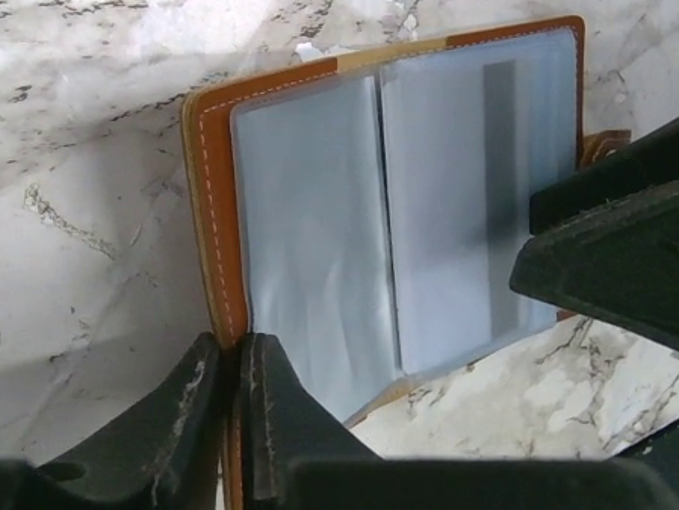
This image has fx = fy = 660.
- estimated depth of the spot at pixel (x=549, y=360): 253 mm.
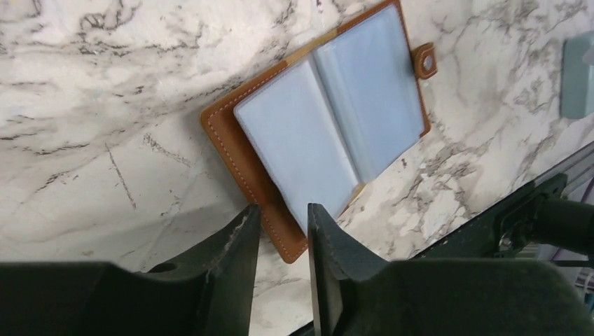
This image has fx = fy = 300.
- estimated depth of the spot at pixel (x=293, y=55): 167 mm.
